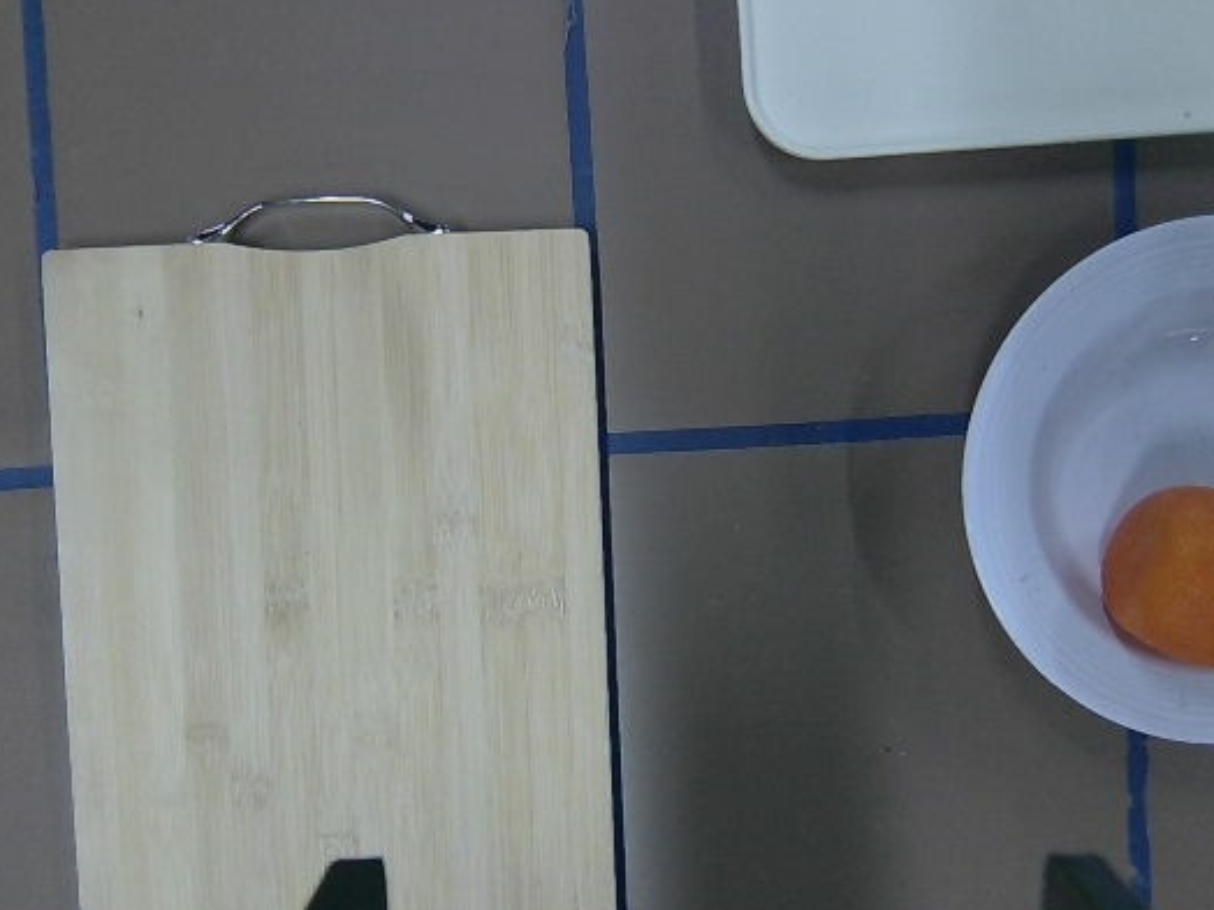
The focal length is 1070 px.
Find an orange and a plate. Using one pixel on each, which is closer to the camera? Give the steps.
Orange: at (1205, 575), depth ≈ 42.4 cm
Plate: at (1189, 357), depth ≈ 47.2 cm
Depths: 42.4 < 47.2
Closer to the camera: orange
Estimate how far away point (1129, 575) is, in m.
0.448
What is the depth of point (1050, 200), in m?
0.479
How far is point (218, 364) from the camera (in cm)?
47.7
